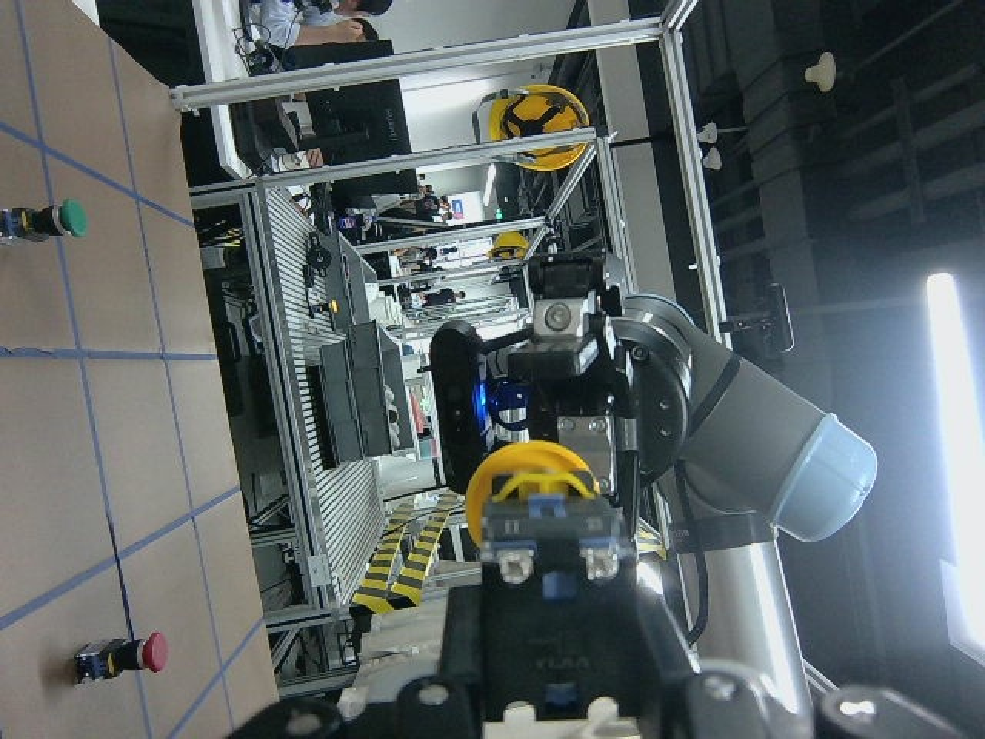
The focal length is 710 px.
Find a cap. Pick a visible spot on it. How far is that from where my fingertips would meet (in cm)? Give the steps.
Where the fingertips would meet: pixel (552, 628), depth: about 16.0 cm
Cap: pixel (156, 647), depth: about 72.0 cm
Forward = object depth - fingertip depth = 72.0 - 16.0 = 56.0 cm
Right of the fingertips: about -35.7 cm
Down from the fingertips: about 22.1 cm
Distance = sqrt(forward^2 + right^2 + down^2) = sqrt(56.0^2 + (-35.7)^2 + 22.1^2) = 70.0 cm
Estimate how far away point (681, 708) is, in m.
0.11
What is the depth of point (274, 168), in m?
2.02
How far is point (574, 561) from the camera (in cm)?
14.4
